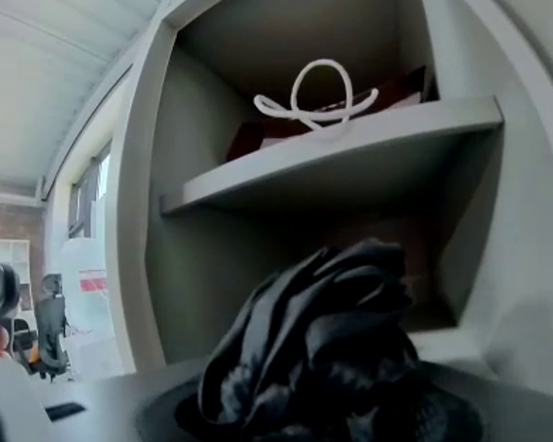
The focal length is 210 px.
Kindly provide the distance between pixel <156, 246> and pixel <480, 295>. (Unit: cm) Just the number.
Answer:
32
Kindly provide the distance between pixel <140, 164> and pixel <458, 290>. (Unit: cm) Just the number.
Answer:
37
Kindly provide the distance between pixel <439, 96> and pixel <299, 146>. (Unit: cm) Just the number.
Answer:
18
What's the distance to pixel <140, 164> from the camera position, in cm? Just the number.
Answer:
17
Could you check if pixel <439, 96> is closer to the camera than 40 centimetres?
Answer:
Yes.
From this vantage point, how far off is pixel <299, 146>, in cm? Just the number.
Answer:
14
